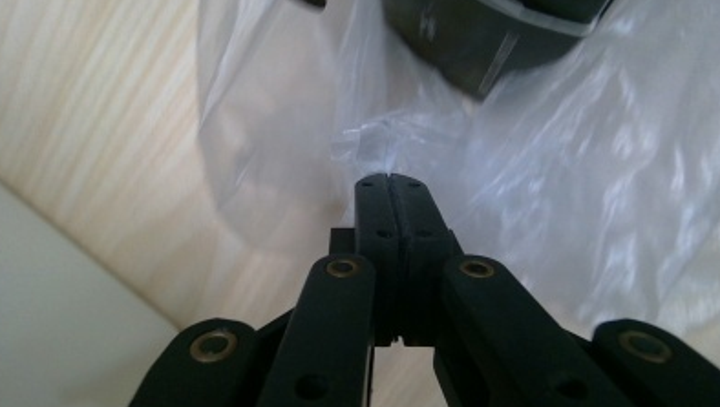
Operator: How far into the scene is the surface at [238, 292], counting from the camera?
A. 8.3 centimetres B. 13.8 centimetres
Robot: B.
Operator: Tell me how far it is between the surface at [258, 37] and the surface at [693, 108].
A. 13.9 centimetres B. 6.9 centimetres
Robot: A.
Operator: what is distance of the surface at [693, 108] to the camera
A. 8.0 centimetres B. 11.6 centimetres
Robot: B.
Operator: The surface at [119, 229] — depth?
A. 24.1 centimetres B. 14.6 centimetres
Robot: B.
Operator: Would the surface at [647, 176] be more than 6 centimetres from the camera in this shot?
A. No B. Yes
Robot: B.
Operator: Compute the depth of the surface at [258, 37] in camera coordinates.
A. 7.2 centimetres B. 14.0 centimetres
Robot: B.
